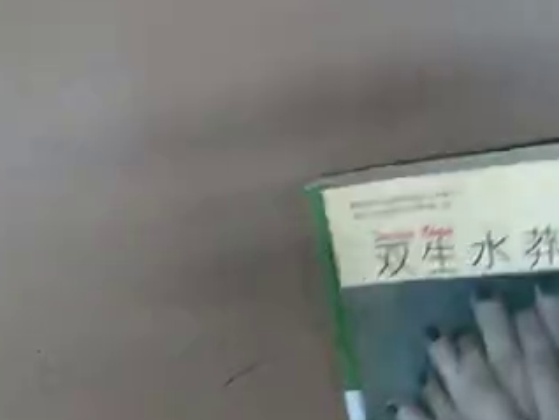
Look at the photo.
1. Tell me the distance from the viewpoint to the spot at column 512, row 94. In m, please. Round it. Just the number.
0.35
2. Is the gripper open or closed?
Can't tell; no gripper is visible
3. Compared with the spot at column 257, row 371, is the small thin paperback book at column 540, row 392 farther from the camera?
No
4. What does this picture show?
A blurry view of a book with a green spine and Chinese characters on its cover, partly in frame at the lower right on a plain greyish-brown surface.
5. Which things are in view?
A book and a plain greyish-brown surface
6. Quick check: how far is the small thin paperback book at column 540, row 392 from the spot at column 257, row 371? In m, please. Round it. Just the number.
0.17
